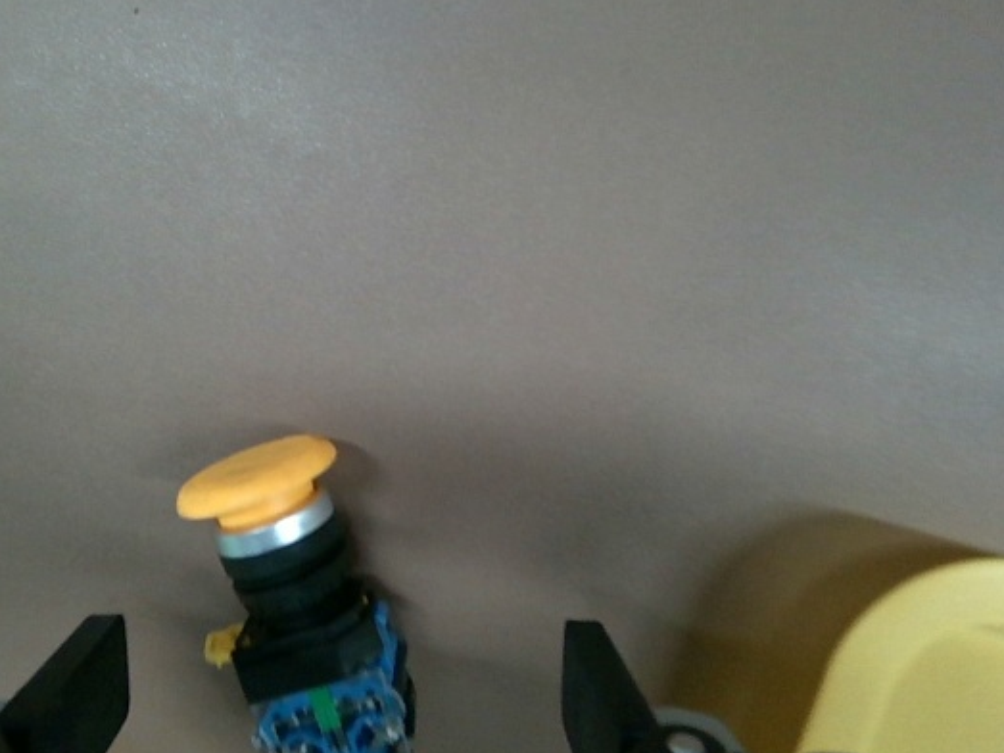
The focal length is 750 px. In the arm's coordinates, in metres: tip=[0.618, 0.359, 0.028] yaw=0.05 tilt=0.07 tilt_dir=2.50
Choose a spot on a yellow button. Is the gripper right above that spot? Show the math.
Yellow button: pixel (296, 634)
Spot straight below the gripper: (354, 633)
Error right in the image ~ -0.013 m
Error up in the image ~ 0.001 m
Image right, in the arm's axes = (cos(yaw), sin(yaw)) = (cos(0.05), sin(0.05)) = (0.999, 0.050)
Image up, in the arm's axes = (-sin(yaw), cos(yaw)) = (-0.050, 0.999)
Move = error right * image right + error up * image up = -0.013 * (0.999, 0.050) + 0.001 * (-0.050, 0.999) = (-0.013, 0.000) m
Target = tip + move = (0.618, 0.359) + (-0.013, 0.000) = (0.605, 0.359) m
Length of the move = sqrt((-0.013)**2 + 0.000**2) = 0.013 m
Lined up (within 0.02 m)? 0.013 < 0.02, so yes
